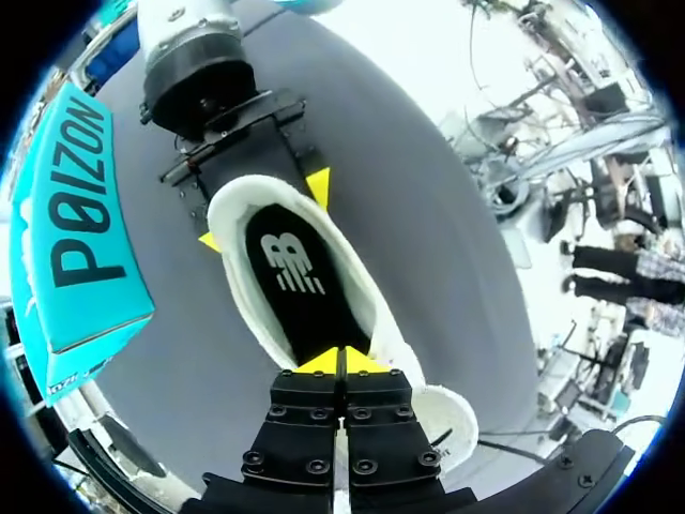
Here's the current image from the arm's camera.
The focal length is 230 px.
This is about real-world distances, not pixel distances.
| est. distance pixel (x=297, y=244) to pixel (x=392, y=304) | 11.3 cm |
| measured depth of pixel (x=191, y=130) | 11.7 cm |
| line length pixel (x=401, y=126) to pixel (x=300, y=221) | 16.8 cm |
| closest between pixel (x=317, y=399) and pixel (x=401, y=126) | pixel (x=317, y=399) |
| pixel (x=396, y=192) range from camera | 21.9 cm |
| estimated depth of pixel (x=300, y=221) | 16.6 cm |
